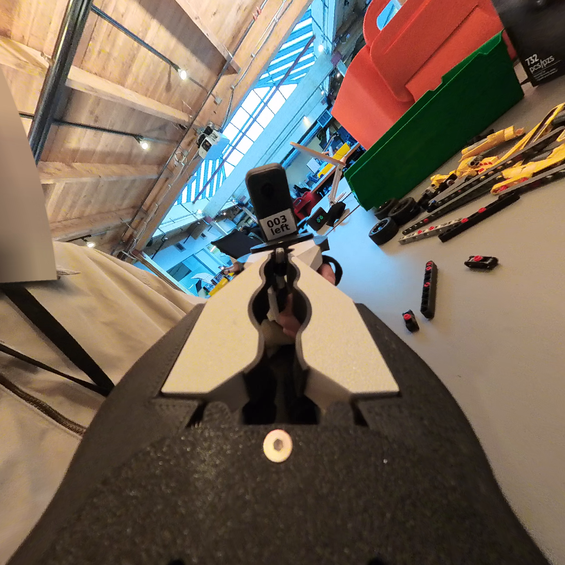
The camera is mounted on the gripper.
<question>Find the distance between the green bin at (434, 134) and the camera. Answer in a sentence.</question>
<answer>The camera is separated from the green bin at (434, 134) by 414 millimeters.</answer>
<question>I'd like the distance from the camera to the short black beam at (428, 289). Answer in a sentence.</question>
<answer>The camera depth at the short black beam at (428, 289) is 217 millimeters.</answer>
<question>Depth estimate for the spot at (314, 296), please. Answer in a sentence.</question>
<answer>The z-distance from the camera to the spot at (314, 296) is 100 millimeters.</answer>
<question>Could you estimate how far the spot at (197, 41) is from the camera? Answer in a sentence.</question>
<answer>The range from the camera to the spot at (197, 41) is 3483 millimeters.</answer>
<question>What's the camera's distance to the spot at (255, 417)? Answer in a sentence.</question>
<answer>Along the camera's viewing axis, the spot at (255, 417) is 246 millimeters out.</answer>
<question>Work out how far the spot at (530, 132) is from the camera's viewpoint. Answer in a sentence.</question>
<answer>The distance between the lens and the spot at (530, 132) is 277 millimeters.</answer>
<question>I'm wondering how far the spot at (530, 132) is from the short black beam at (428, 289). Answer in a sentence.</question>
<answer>The distance separating the short black beam at (428, 289) and the spot at (530, 132) is roughly 247 millimeters.</answer>
